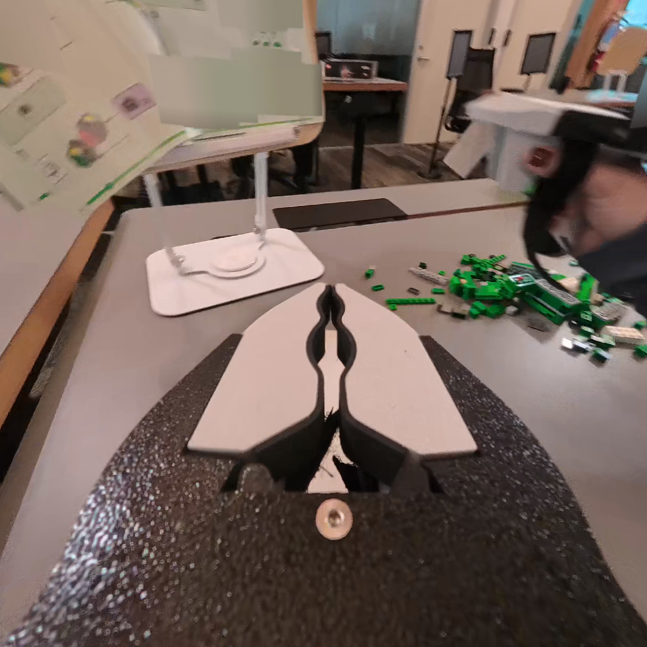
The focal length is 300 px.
The picture puts the point at <400, 136> at a depth of 383.7 centimeters.
The picture puts the point at <474, 125> at a depth of 242.6 centimeters.
The picture puts the point at <120, 113> at a depth of 22.2 centimeters.
The picture puts the point at <77, 367> at a depth of 30.5 centimeters.
The picture puts the point at <356, 370> at a depth of 8.4 centimeters.
